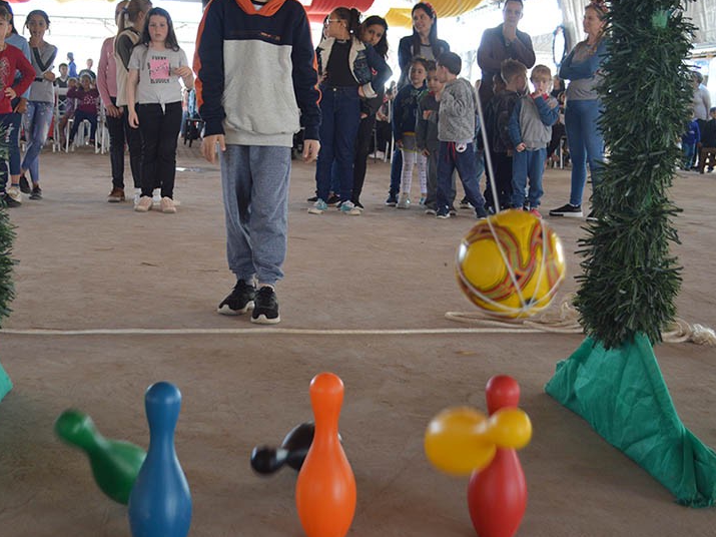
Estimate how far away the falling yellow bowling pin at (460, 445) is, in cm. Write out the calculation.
Opposite edges: (423, 446), (497, 446)
True size ≈ 13.6 cm
Size in pixels = 497 - 423 = 74 px
Focal length ≈ 790 px
Distance from the camera = focal length · true size / size in pixels = 790 · 13.6 / 74 = 145.2 cm
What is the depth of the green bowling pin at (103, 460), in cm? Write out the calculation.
Opposite edges: (54, 427), (137, 477)
True size ≈ 20.8 cm
Size in pixels = √((137 - 54)² + (477 - 427)²) = 97 px
Distance from the camera = focal length · true size / size in pixels = 790 · 20.8 / 97 = 169.4 cm
